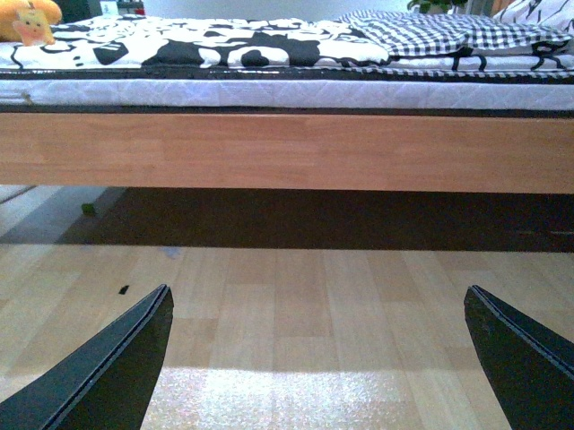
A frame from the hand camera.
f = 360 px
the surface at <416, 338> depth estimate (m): 0.807
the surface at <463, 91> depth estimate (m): 0.760
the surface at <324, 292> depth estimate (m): 0.940
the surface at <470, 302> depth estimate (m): 0.099
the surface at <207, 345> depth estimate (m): 0.785
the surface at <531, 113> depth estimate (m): 0.779
